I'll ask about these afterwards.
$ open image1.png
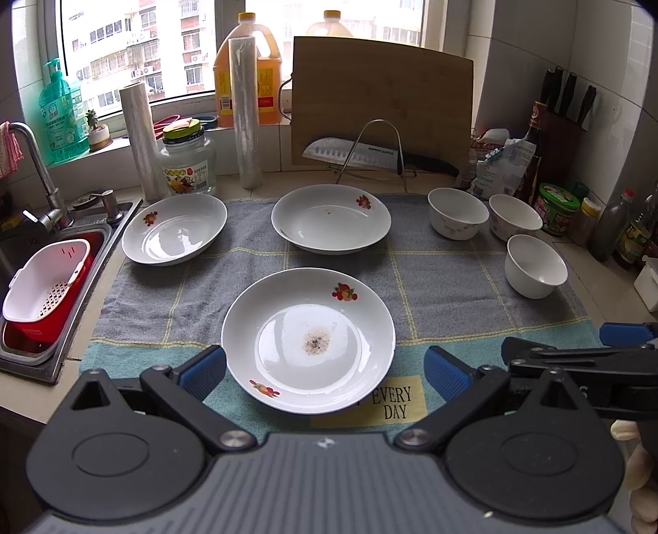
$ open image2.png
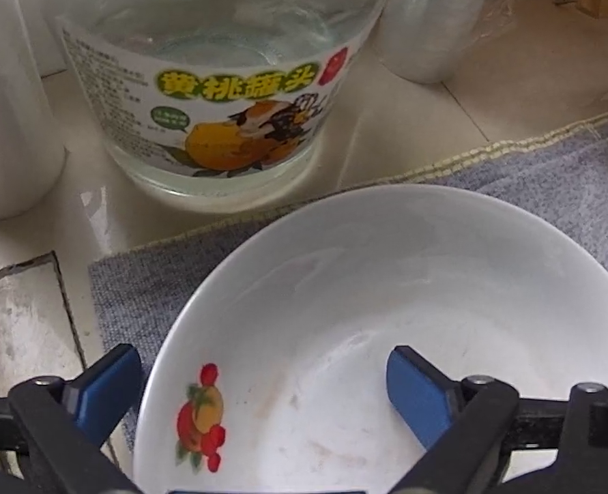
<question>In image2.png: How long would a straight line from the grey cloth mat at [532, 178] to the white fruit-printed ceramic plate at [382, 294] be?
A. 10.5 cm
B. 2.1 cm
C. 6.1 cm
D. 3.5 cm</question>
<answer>A. 10.5 cm</answer>
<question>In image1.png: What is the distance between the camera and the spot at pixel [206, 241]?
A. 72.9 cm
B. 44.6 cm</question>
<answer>B. 44.6 cm</answer>
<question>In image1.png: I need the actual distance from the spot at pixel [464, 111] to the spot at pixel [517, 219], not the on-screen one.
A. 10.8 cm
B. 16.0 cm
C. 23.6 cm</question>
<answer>C. 23.6 cm</answer>
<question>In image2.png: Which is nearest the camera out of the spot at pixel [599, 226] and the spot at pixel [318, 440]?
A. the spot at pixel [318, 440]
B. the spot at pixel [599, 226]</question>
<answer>A. the spot at pixel [318, 440]</answer>
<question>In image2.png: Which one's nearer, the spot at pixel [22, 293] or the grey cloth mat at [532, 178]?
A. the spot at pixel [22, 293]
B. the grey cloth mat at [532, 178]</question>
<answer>A. the spot at pixel [22, 293]</answer>
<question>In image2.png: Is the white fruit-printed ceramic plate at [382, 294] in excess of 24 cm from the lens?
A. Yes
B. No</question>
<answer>B. No</answer>
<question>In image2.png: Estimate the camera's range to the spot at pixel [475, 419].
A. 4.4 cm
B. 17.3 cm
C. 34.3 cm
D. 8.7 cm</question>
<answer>D. 8.7 cm</answer>
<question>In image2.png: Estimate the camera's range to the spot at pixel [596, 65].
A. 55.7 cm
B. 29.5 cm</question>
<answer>B. 29.5 cm</answer>
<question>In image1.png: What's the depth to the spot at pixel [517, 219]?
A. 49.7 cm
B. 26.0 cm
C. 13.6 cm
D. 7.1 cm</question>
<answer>A. 49.7 cm</answer>
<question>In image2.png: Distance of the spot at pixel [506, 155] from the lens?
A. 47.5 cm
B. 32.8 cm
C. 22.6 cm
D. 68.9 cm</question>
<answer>C. 22.6 cm</answer>
